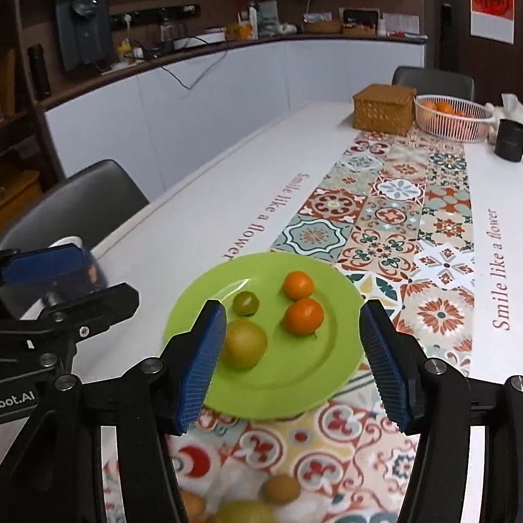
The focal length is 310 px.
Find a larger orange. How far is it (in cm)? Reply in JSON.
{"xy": [303, 316], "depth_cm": 29.9}
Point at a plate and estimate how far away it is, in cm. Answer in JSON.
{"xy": [298, 372], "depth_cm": 27.8}
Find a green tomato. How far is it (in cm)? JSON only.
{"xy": [244, 304], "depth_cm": 33.0}
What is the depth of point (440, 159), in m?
0.659
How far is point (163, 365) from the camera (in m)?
0.071
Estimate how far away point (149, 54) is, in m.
1.204
